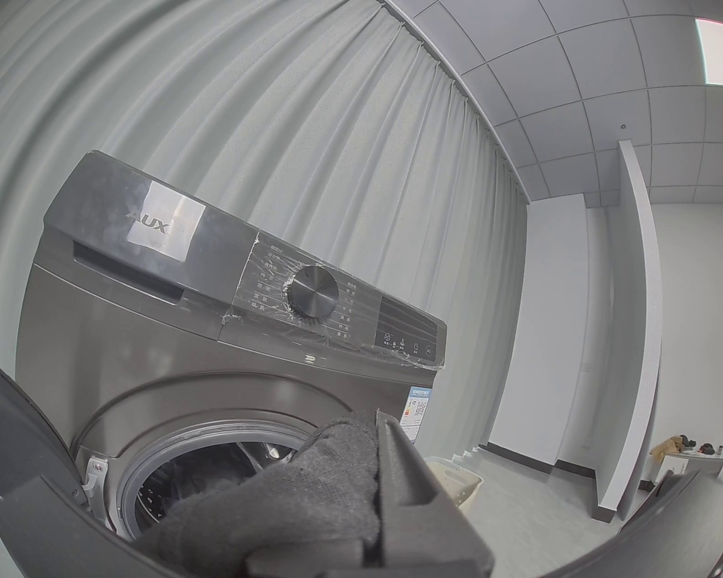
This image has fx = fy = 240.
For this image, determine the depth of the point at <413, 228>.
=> 116.4 cm.
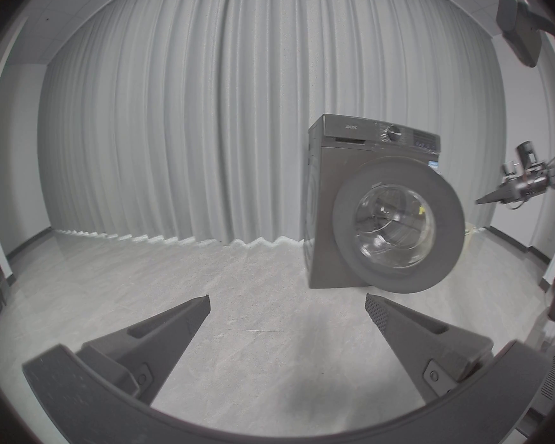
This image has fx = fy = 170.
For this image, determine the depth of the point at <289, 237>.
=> 131.9 cm.
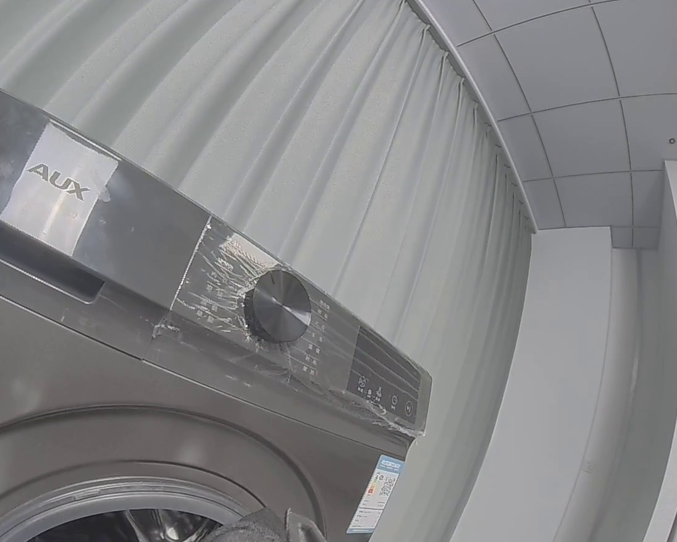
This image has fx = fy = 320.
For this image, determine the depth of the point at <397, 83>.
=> 145.3 cm.
